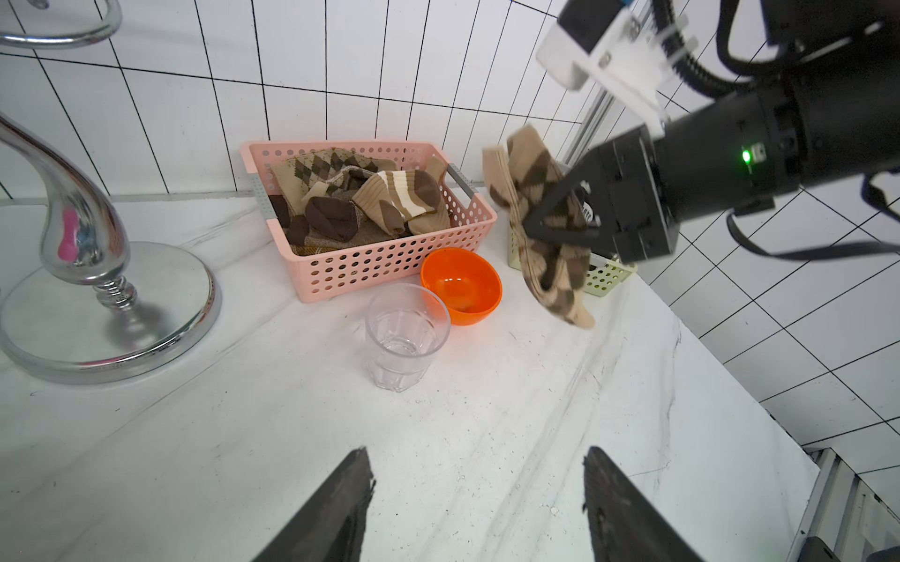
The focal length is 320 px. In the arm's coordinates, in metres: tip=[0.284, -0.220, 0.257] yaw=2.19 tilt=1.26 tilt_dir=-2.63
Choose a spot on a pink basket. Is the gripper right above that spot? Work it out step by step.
Pink basket: at (370, 273)
Spot straight below the gripper: (368, 556)
Offset right in the picture: about -0.056 m
Offset up in the picture: about 0.261 m
Picture right, in the arm's axes = (cos(yaw), sin(yaw)) = (cos(2.19), sin(2.19)) = (-0.580, 0.814)
Picture up, in the arm's axes = (-sin(yaw), cos(yaw)) = (-0.814, -0.580)
Move = offset right * picture right + offset up * picture up = -0.056 * (-0.580, 0.814) + 0.261 * (-0.814, -0.580) = (-0.180, -0.197) m
Goal = tip + move = (0.284, -0.220) + (-0.180, -0.197) = (0.104, -0.417) m
Distance to move = sqrt((-0.180)^2 + (-0.197)^2) = 0.267 m
Lined up (within 0.02 m)? 0.267 >= 0.02, so no
